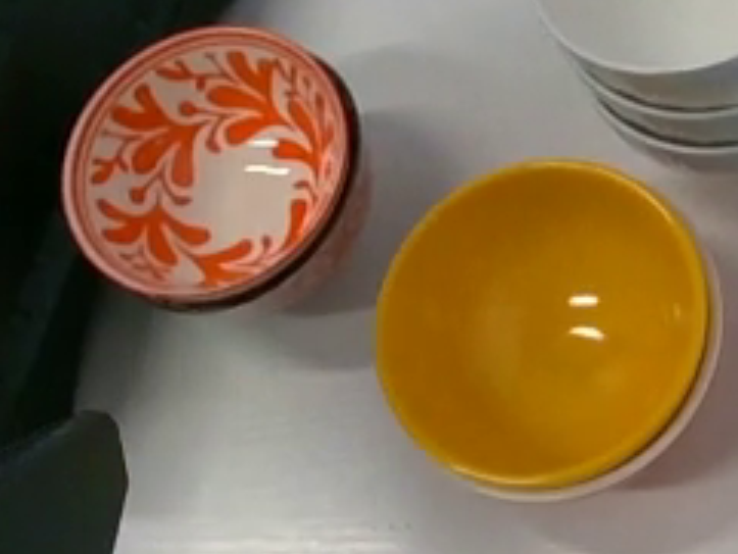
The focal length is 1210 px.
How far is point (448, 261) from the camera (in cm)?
41.6
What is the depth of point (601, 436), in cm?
40.3
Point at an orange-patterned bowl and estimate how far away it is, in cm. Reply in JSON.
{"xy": [212, 179], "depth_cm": 50.3}
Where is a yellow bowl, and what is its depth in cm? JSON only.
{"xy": [546, 301], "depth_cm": 42.6}
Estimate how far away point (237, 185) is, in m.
0.501
